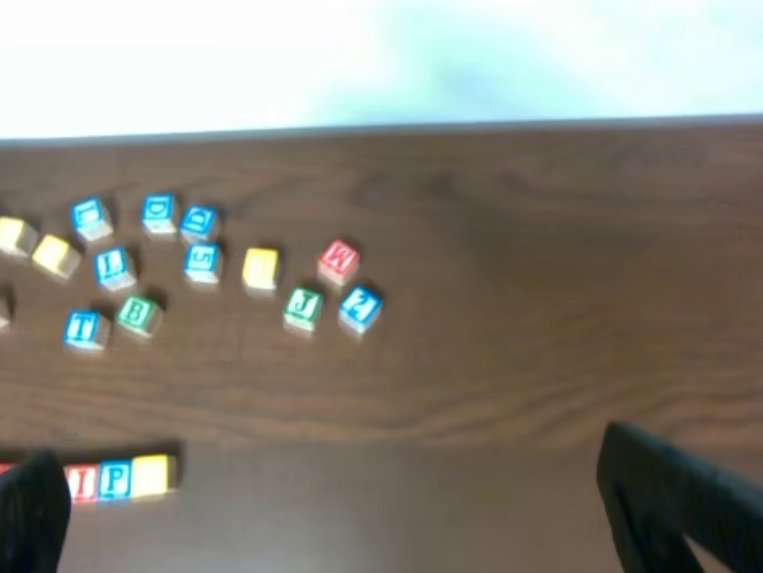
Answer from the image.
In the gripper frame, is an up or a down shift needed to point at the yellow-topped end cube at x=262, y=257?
Down.
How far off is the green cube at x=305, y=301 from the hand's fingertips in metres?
0.405 m.
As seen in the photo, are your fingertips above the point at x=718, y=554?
Yes.
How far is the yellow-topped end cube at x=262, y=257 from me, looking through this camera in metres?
0.519 m.
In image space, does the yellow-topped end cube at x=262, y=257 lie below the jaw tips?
No.
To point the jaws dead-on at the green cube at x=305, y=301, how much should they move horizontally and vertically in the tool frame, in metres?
Left 0.012 m / down 0.147 m.
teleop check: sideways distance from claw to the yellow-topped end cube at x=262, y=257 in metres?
Left 0.056 m.
